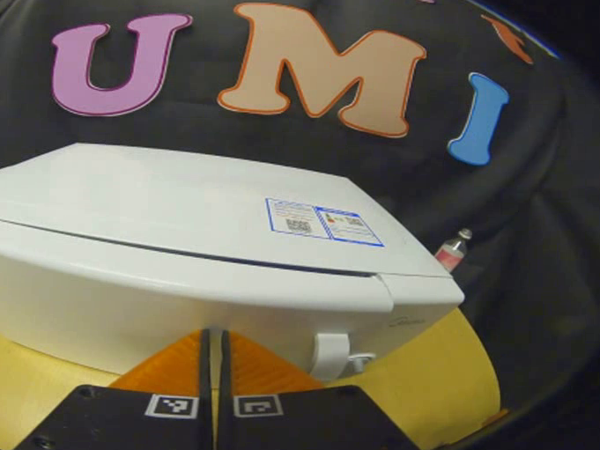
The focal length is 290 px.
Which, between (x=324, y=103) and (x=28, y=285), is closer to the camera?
(x=28, y=285)

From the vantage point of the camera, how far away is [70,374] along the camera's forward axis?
7.54 inches

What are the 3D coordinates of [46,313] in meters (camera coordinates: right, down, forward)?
(-0.158, 0.069, 0.118)

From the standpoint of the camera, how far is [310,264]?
15.7 centimetres

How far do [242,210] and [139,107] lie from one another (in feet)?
1.32

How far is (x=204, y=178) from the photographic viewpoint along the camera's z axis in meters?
0.25

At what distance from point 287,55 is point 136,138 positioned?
33.7cm

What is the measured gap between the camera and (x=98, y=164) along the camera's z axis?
219 millimetres

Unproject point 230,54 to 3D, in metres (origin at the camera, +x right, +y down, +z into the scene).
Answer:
(-0.094, -0.334, 0.391)

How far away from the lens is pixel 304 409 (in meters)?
0.07

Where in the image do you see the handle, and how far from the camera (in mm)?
(331, 354), 151 mm

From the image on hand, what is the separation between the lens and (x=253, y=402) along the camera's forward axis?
7.2 cm

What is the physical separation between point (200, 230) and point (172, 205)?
0.04 m

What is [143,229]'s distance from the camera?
14.0 cm

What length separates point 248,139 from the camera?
48.9cm

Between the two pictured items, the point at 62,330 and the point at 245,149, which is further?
the point at 245,149

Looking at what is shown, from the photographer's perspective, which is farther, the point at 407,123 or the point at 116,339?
the point at 407,123

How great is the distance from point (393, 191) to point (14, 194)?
2.093 feet
